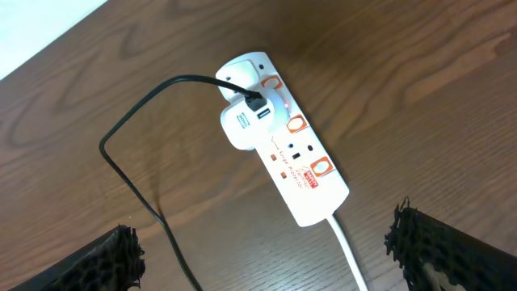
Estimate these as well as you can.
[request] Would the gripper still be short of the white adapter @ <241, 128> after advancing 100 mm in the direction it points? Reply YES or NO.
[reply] YES
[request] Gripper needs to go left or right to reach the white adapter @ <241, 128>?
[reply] left
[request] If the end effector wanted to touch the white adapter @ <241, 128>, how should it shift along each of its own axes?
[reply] left 17 mm; down 26 mm; forward 181 mm
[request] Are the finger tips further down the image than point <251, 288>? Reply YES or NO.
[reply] NO
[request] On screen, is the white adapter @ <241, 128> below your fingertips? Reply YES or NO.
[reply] NO
